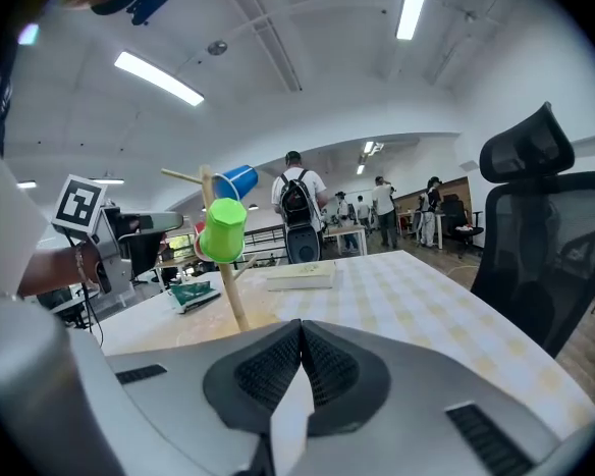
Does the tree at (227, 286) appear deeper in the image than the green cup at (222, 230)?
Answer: yes
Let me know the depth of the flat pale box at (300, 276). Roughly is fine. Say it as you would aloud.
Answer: forty-seven centimetres
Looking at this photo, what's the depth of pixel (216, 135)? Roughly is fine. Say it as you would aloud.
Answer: two hundred eighty-four centimetres
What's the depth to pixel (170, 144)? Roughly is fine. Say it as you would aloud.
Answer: three hundred five centimetres
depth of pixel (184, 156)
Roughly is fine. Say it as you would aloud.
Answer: three hundred eight centimetres
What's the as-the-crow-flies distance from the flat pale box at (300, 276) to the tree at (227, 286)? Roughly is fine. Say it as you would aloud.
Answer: twenty-five centimetres
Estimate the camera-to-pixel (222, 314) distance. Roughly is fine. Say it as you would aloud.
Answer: thirty-eight centimetres
